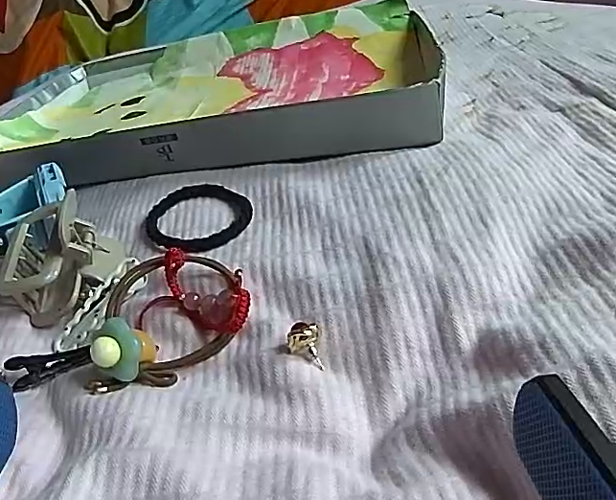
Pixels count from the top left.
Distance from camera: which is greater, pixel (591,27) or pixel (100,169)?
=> Pixel (591,27), I'd say.
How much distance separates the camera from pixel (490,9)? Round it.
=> 21 inches.
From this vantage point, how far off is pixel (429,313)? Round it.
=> Depth: 8 inches.
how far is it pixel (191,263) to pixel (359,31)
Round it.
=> Best guess: 13 inches.
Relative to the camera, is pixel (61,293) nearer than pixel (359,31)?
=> Yes.
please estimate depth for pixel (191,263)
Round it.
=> Maybe 10 inches.
